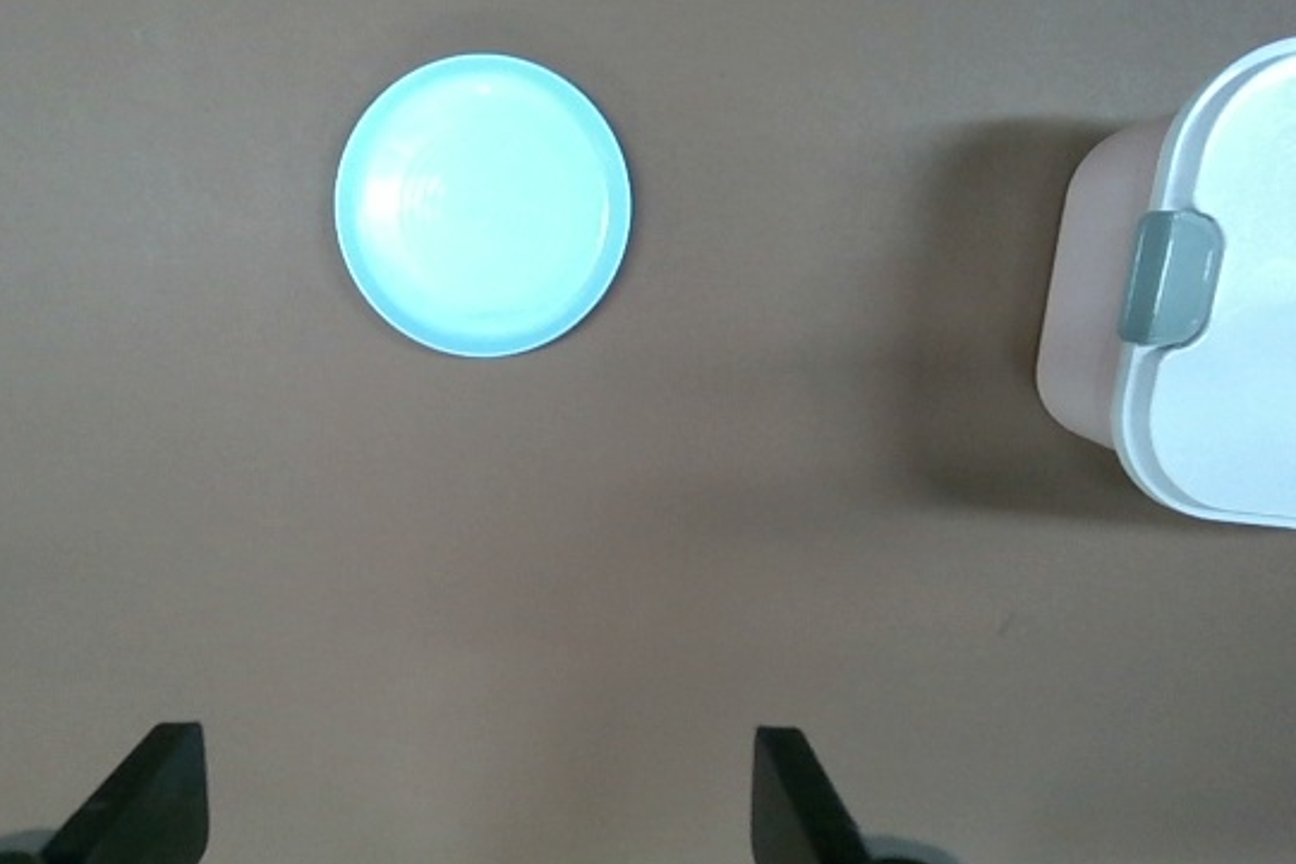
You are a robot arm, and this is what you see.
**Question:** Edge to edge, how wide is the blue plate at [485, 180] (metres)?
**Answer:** Approximately 0.185 metres

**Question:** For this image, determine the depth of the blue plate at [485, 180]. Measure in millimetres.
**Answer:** Approximately 588 millimetres

